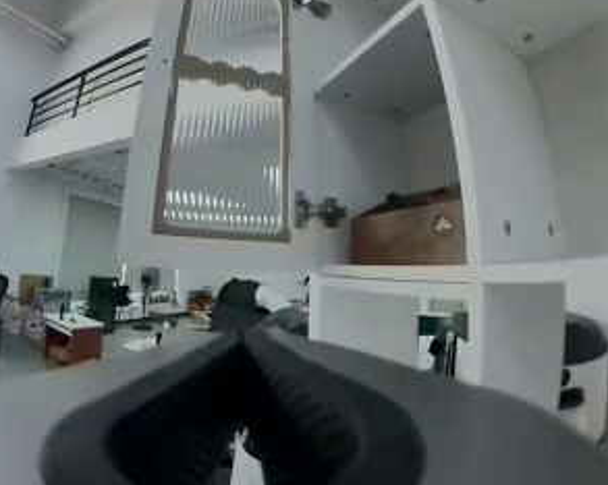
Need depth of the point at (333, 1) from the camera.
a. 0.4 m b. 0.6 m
b.

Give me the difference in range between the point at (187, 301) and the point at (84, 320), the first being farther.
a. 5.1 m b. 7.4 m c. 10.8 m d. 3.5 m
d.

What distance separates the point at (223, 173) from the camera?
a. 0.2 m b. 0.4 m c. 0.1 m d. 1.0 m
b.

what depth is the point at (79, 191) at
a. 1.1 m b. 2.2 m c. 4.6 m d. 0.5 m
c.

